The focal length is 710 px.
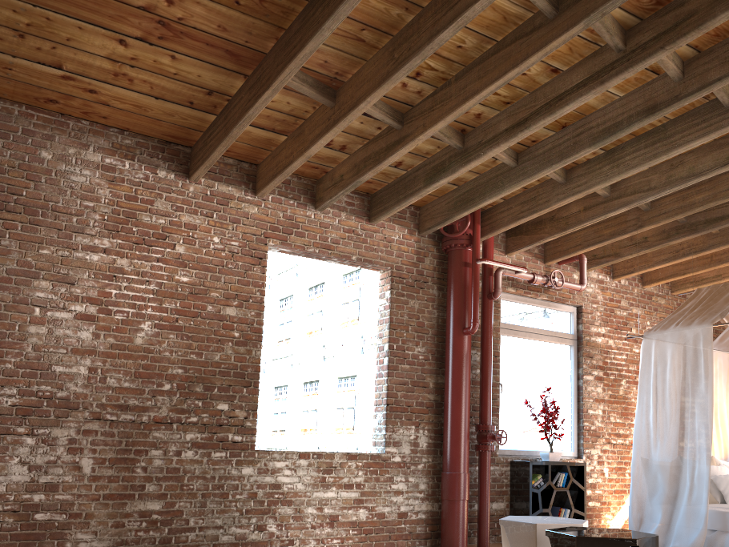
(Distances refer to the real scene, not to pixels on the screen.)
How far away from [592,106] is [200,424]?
393 cm

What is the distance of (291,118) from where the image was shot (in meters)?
5.63

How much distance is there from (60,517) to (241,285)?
7.44 feet

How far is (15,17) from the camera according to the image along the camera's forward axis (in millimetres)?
4577

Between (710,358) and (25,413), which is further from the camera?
(710,358)

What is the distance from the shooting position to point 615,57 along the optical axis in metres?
4.51

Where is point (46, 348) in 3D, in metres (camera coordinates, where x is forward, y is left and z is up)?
(5.29, 2.31, -0.56)

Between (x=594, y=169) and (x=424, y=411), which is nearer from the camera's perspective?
(x=594, y=169)

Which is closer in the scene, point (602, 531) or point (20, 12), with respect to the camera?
point (602, 531)

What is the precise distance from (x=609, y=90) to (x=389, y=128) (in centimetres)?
166

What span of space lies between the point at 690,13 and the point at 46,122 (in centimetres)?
453

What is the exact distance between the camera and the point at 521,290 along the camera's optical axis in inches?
308

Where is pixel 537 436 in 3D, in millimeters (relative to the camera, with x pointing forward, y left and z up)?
(7678, -1945, -1813)

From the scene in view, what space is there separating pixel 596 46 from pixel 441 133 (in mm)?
1353

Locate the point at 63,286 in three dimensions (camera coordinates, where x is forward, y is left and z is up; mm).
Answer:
(5435, 2239, -105)

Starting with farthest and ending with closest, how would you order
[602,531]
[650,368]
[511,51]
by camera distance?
[650,368], [511,51], [602,531]

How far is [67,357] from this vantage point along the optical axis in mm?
5342

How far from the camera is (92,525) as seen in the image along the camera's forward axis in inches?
204

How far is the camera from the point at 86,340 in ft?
17.8

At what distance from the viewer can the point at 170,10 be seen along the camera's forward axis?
4.46 metres

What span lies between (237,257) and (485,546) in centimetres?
363

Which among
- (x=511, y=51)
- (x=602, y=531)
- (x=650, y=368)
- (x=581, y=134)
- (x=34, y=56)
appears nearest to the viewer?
(x=602, y=531)

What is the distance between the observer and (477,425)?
692 centimetres
